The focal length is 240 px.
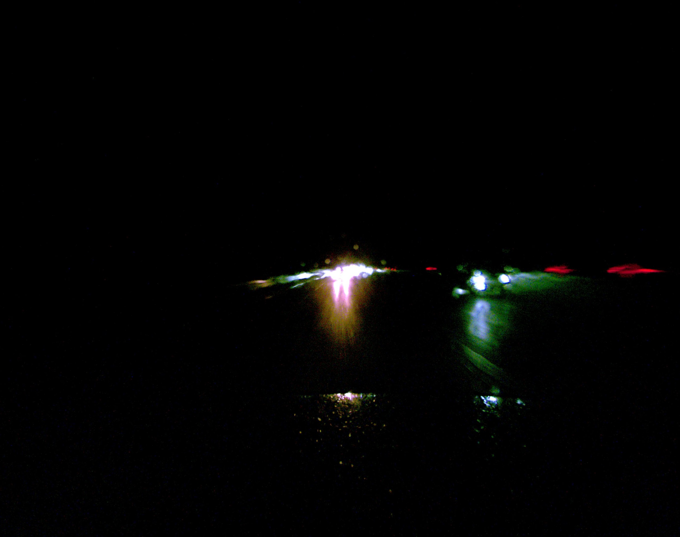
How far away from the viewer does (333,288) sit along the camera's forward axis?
20475 mm

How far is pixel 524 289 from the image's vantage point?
14341 millimetres

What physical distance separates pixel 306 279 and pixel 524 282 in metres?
24.0

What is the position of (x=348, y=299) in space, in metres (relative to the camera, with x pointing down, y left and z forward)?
(1.48, -0.34, 12.49)

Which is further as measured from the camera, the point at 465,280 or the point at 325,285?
the point at 325,285

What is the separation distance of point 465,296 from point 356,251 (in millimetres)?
10833

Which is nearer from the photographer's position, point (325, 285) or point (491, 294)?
point (491, 294)

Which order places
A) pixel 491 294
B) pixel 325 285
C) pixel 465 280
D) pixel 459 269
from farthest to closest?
1. pixel 325 285
2. pixel 459 269
3. pixel 465 280
4. pixel 491 294

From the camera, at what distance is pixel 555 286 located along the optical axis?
48.9 feet

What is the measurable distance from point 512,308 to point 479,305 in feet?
3.86

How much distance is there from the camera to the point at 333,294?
15.2 metres

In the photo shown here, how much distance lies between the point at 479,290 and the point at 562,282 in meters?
6.42

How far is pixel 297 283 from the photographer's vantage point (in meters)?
25.7

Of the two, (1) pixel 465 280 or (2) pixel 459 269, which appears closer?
(1) pixel 465 280

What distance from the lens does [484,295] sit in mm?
12199

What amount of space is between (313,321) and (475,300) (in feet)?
25.5

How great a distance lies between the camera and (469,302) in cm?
1026

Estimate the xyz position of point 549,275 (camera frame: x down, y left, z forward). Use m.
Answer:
(0.34, -14.62, 16.78)

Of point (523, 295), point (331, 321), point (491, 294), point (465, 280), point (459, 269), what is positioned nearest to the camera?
point (331, 321)

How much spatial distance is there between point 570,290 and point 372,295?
10.9 meters

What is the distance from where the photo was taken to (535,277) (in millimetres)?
17946

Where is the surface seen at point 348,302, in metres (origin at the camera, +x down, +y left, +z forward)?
(1.52, -0.34, 11.65)

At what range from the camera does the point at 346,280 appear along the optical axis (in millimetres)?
29416
